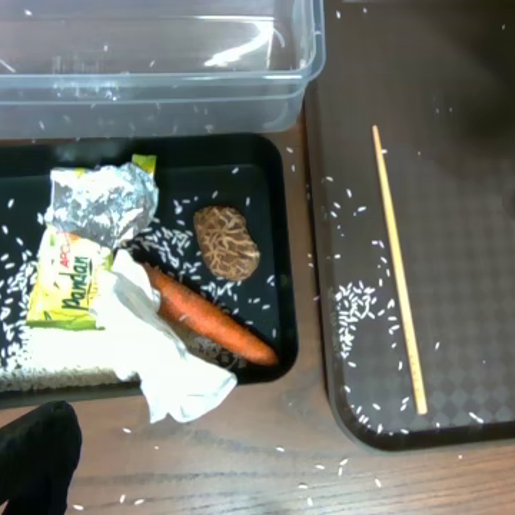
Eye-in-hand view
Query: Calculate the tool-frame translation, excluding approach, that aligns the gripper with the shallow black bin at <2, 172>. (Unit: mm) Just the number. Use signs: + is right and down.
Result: -235, 27
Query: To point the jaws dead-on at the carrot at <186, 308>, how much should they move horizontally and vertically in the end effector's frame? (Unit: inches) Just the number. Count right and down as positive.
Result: -3.2, 4.3
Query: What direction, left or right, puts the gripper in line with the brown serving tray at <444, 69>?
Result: right
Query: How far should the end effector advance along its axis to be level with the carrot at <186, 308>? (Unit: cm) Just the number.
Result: 21.6
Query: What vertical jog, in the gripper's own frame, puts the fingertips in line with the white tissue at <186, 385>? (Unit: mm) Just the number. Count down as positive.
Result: 128
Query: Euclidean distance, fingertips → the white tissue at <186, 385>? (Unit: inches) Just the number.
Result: 8.4
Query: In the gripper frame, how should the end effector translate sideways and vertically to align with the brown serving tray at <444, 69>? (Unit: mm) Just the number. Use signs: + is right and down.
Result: 132, -41
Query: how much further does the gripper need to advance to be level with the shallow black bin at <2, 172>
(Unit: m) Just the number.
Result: 0.286
